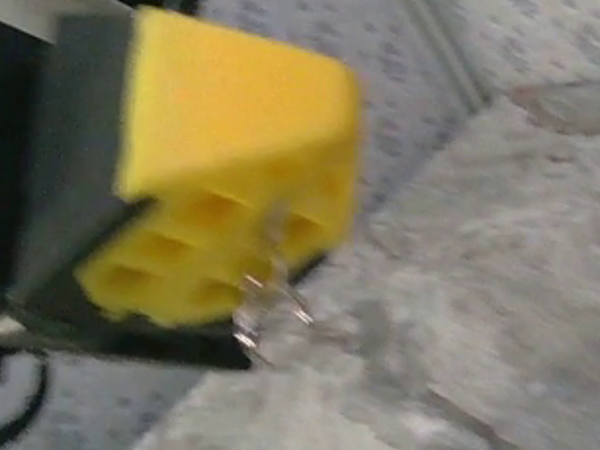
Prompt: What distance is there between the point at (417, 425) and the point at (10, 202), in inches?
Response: 14.9 in

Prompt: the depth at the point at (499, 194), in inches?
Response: 26.5 in

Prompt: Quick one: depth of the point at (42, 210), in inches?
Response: 5.8 in

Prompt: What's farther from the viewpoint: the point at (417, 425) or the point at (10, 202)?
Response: The point at (417, 425)

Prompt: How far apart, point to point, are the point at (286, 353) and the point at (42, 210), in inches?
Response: 21.5 in

